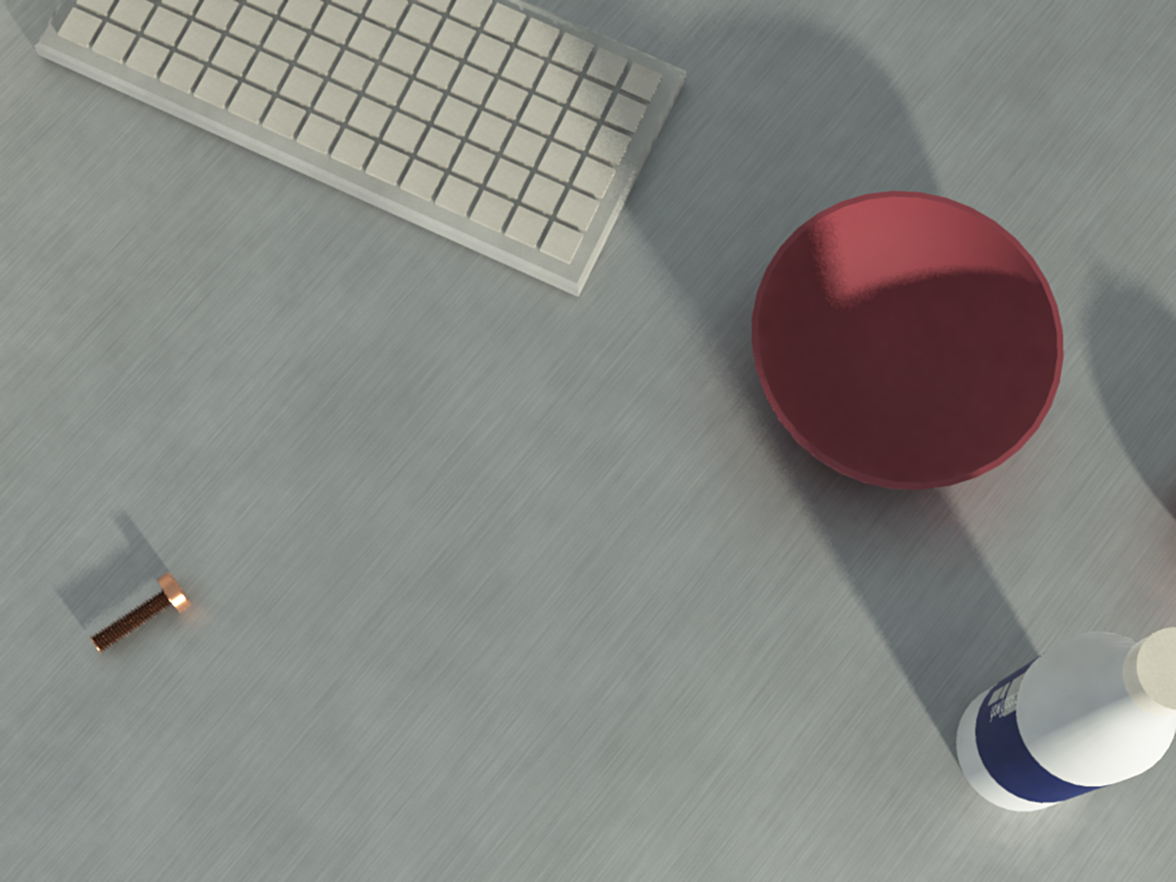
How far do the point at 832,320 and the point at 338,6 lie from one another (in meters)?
0.30

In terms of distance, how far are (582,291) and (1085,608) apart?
28.8cm

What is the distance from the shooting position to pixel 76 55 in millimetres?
996

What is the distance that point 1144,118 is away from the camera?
1.02m

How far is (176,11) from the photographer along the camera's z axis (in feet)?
3.30

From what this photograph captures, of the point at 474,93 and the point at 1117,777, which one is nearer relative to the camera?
the point at 1117,777

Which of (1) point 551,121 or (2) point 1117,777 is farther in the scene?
(1) point 551,121

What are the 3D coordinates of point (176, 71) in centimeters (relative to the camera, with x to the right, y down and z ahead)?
(-20.5, -18.4, 99.3)

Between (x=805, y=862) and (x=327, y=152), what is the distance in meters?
0.41

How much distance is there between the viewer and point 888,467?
950 millimetres

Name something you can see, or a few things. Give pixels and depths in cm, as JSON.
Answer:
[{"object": "bottle", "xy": [1071, 720], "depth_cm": 77.7}, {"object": "keyboard", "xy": [404, 106], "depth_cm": 99.2}]

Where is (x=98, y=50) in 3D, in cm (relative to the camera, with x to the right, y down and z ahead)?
(-24.4, -19.5, 99.4)

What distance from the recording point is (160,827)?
35.85 inches

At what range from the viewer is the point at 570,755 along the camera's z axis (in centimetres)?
92.6

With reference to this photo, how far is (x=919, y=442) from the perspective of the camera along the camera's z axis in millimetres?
967

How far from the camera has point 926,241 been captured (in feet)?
3.20

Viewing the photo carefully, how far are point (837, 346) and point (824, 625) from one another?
0.14m

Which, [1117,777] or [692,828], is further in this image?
[692,828]
